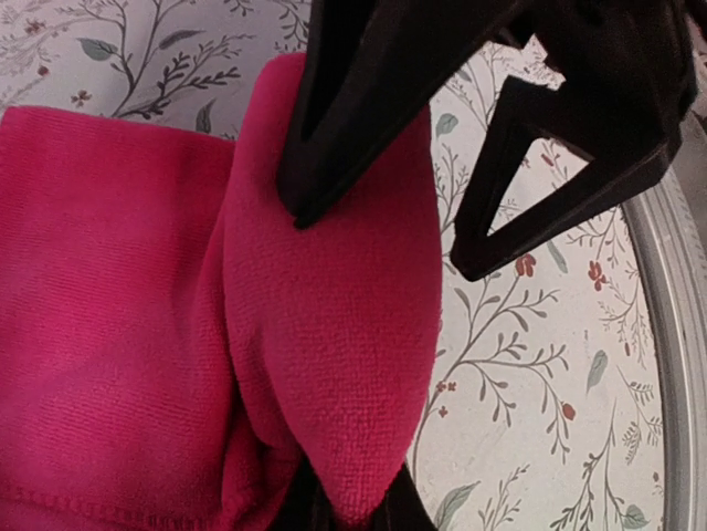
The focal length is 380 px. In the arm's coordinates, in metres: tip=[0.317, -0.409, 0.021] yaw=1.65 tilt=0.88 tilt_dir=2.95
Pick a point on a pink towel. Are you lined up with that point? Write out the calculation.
Pink towel: pixel (190, 340)
Where the gripper would land if lowered straight down: (329, 442)
Offset right in the image: about -0.045 m
Offset up in the image: about 0.029 m
Image right, in the arm's axes = (cos(yaw), sin(yaw)) = (cos(1.65), sin(1.65)) = (-0.079, 0.997)
Image up, in the arm's axes = (-sin(yaw), cos(yaw)) = (-0.997, -0.079)
Move = offset right * image right + offset up * image up = -0.045 * (-0.079, 0.997) + 0.029 * (-0.997, -0.079) = (-0.025, -0.047) m
Goal = tip + move = (0.317, -0.409) + (-0.025, -0.047) = (0.292, -0.456) m
Length of the move = sqrt((-0.025)^2 + (-0.047)^2) = 0.053 m
Lined up (within 0.02 m)? 0.053 >= 0.02, so no
